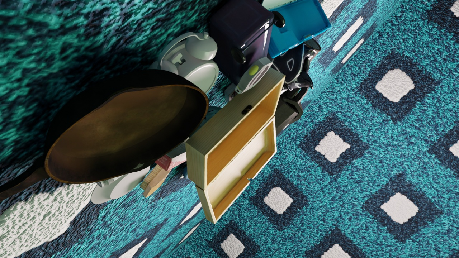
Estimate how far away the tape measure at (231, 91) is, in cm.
84.3
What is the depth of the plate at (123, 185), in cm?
73.8
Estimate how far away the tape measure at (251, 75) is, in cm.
56.4
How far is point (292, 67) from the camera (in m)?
0.749
